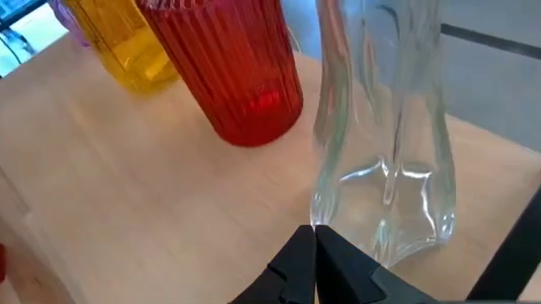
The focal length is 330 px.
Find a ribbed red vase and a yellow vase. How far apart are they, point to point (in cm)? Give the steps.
Ribbed red vase: at (222, 34), depth ≈ 13.7 cm
Yellow vase: at (119, 33), depth ≈ 21.3 cm
Offset in the image plane ≈ 8.9 cm
Depth offset = 21.3 − 13.7 = 7.6 cm
Distance = √(offset in the image plane² + depth offset²) = √(8.9² + 7.6²) = 11.7 cm
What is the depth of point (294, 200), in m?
0.169
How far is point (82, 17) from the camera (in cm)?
20.1
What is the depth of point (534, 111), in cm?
129.7
